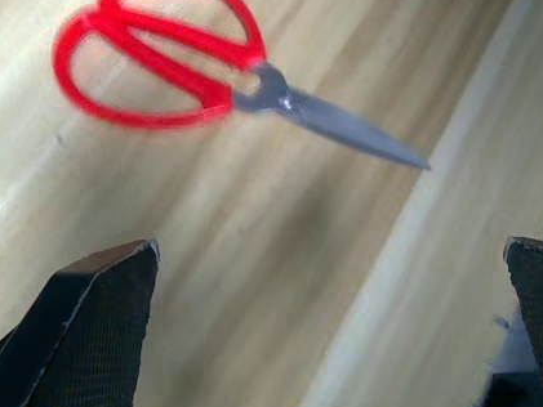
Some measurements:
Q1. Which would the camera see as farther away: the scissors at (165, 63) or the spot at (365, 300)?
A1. The scissors at (165, 63), by depth.

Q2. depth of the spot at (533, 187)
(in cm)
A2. Roughly 19.7 cm.

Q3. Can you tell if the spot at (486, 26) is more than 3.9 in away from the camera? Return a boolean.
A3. true

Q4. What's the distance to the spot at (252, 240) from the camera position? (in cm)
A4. That's 19.0 cm.

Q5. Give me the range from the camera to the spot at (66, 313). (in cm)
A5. The spot at (66, 313) sits about 6.9 cm away.

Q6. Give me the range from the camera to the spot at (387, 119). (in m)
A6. Maybe 0.211 m.

